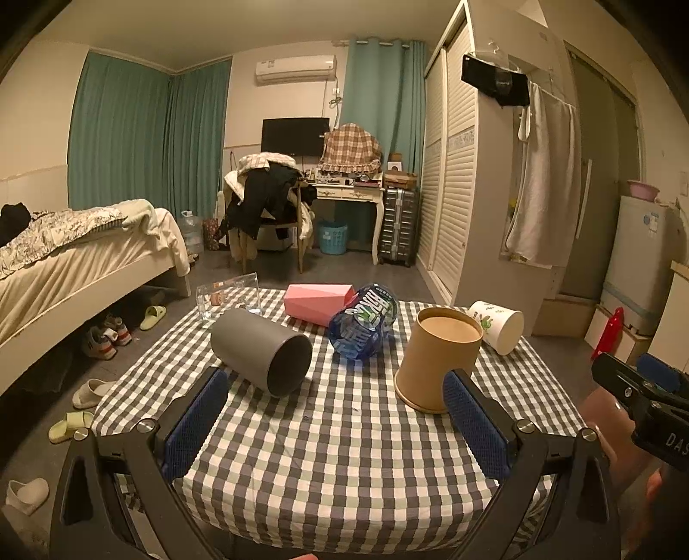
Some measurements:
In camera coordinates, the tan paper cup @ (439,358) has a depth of 0.225 metres.
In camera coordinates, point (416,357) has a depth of 0.246 metres.
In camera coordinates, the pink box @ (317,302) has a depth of 0.372 metres.
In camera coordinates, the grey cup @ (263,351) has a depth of 0.232 metres.
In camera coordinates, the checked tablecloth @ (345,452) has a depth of 0.199 metres.
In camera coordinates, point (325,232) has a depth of 2.557 metres.
